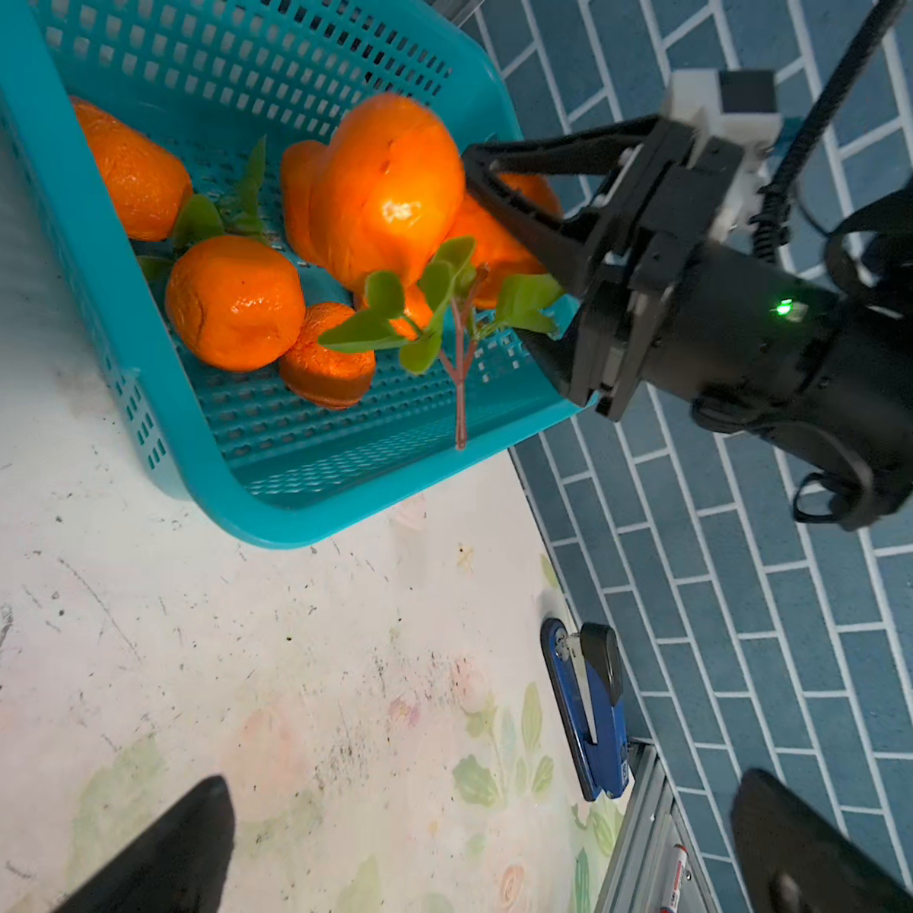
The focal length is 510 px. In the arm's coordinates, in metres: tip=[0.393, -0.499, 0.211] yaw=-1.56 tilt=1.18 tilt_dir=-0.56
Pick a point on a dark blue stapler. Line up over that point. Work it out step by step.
Dark blue stapler: pixel (590, 713)
Spot straight below the gripper: (102, 754)
Error right in the image ≈ 0.382 m
Error up in the image ≈ 0.021 m
Image right, in the arm's axes = (cos(yaw), sin(yaw)) = (cos(-1.56), sin(-1.56)) = (0.011, -1.000)
Image up, in the arm's axes = (-sin(yaw), cos(yaw)) = (1.000, 0.011)
Move = error right · image right + error up · image up = 0.382 · (0.011, -1.000) + 0.021 · (1.000, 0.011) = (0.025, -0.382) m
New position = tip + move = (0.393, -0.499) + (0.025, -0.382) = (0.418, -0.881) m
Distance to move = √(0.025² + (-0.382)²) = 0.383 m
Lined up before the move (within 0.02 m)? 0.383 ≥ 0.02, so no
